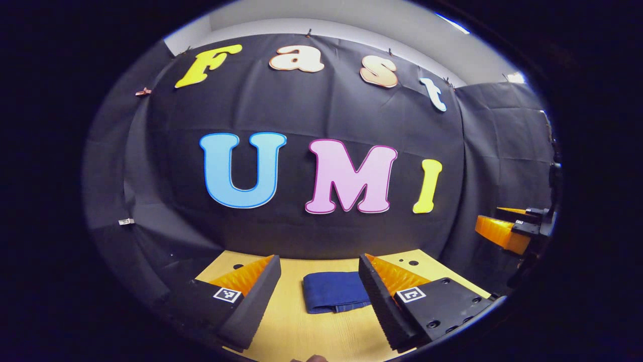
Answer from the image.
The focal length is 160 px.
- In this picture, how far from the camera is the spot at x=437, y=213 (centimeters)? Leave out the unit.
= 68.2
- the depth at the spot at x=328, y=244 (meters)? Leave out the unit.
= 0.654
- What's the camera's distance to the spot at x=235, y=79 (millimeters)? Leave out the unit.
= 448
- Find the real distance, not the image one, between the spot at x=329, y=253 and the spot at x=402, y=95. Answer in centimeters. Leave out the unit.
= 90.2
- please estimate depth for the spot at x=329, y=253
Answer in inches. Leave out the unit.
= 26.5
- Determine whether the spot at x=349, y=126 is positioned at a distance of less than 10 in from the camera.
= No.
